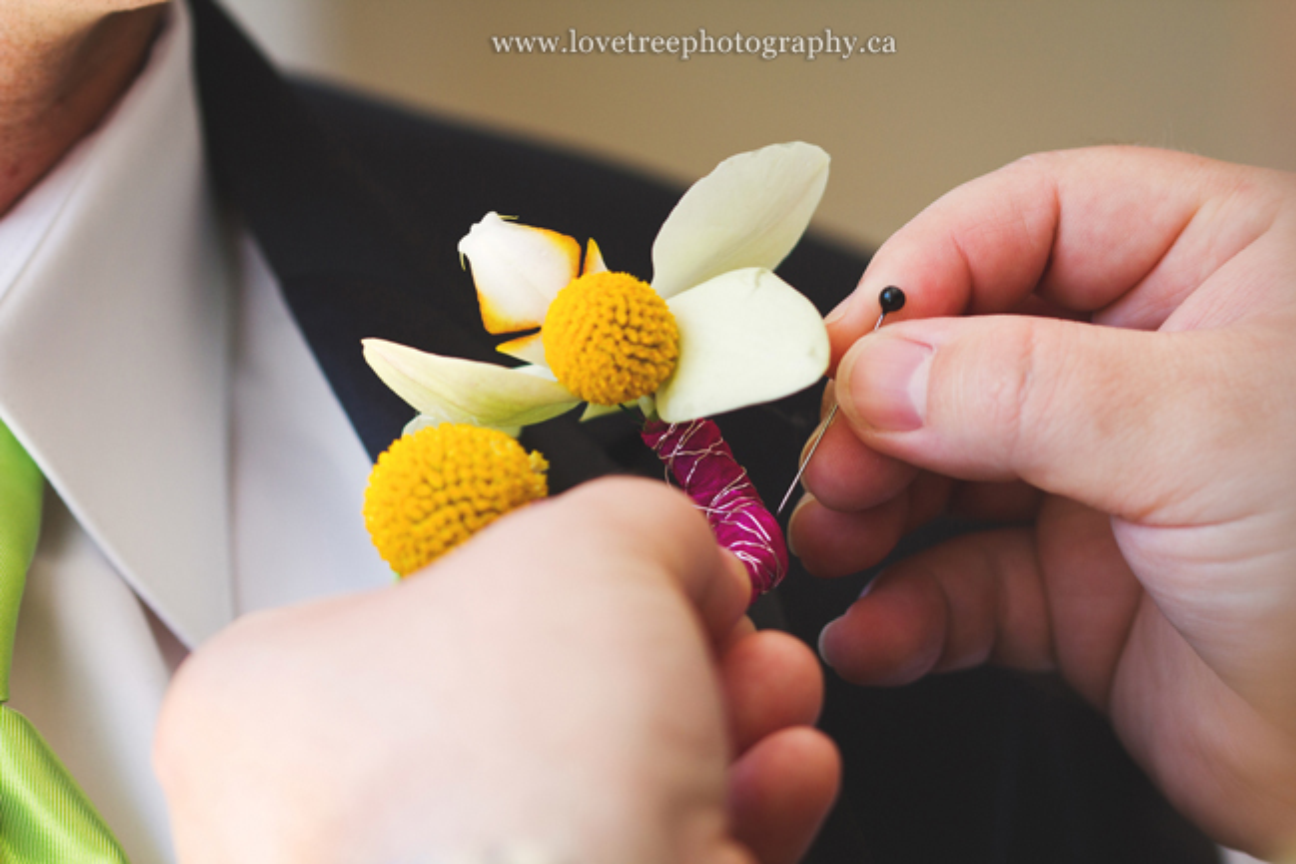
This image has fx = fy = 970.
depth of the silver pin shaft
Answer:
175 millimetres
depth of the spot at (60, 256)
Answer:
213 millimetres
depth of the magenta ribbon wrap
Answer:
147 millimetres
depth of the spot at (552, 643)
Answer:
95 millimetres
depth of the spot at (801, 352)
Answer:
126 millimetres
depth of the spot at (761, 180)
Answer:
138 millimetres
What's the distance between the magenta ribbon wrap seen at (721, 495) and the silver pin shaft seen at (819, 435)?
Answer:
35 millimetres
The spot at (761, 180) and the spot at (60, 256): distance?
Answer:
163 millimetres
